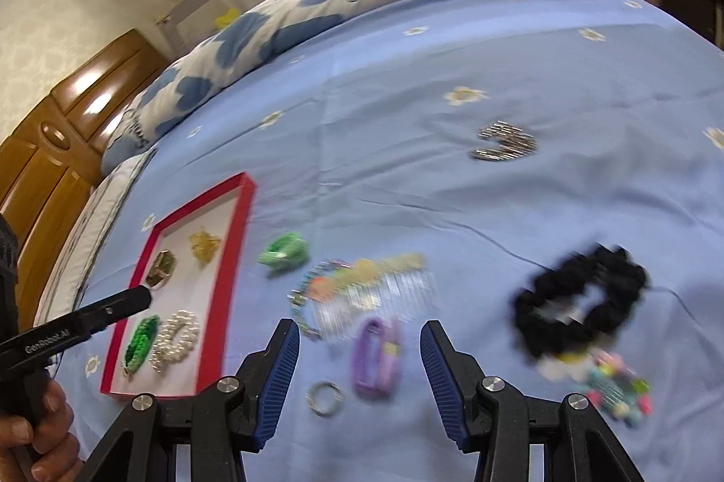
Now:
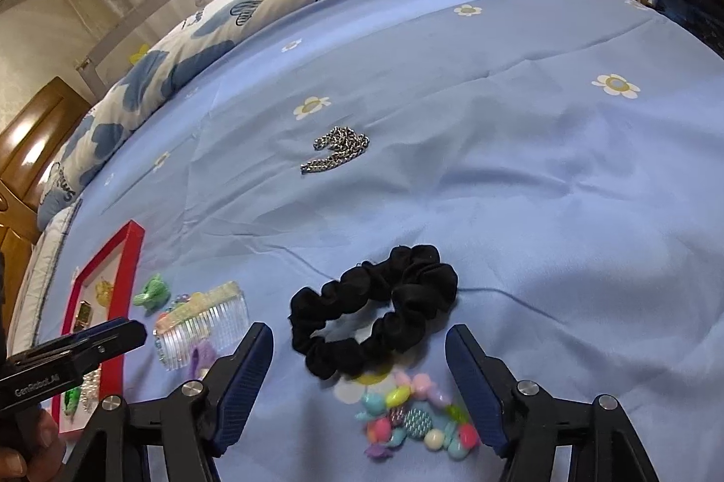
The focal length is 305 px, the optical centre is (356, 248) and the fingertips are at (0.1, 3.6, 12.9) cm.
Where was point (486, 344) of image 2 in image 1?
[658, 335]
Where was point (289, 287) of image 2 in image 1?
[485, 267]
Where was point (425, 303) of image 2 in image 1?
[630, 296]
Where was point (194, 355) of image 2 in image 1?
[371, 326]
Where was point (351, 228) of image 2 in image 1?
[539, 221]
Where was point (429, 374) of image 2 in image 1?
[621, 355]
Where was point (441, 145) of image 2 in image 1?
[610, 163]
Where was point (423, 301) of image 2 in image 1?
[629, 294]
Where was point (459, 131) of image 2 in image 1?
[622, 155]
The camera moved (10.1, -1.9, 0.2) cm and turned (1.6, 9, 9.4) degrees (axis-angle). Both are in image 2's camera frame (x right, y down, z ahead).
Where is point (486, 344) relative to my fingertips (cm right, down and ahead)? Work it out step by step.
Match in image 1: (658, 335)
Lens distortion: too large to triangulate
Depth by eye: about 12.2 cm
Right of the camera: about 5.8 cm
Down from the camera: about 4.3 cm
From the fingertips = (right, down, depth) - fingertips = (5.8, 4.3, 12.2) - (0.1, 3.6, 12.9) = (5.7, 0.7, -0.7) cm
Would closing now pinch that exact spot? no
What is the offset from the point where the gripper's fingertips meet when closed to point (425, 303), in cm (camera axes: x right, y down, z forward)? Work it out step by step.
Match in image 1: (630, 296)
Lens distortion: too large to triangulate
Depth by eye: about 13.0 cm
Right of the camera = (x - centre x) * depth / focal length = (425 - 356) * 13.0 / 305 = 2.9 cm
Down from the camera = (y - centre y) * depth / focal length = (303 - 248) * 13.0 / 305 = 2.3 cm
From the fingertips = (right, down, depth) - fingertips = (2.9, 2.3, 13.0) - (0.1, 3.6, 12.9) = (2.8, -1.3, 0.1) cm
Would closing now pinch that exact spot? maybe
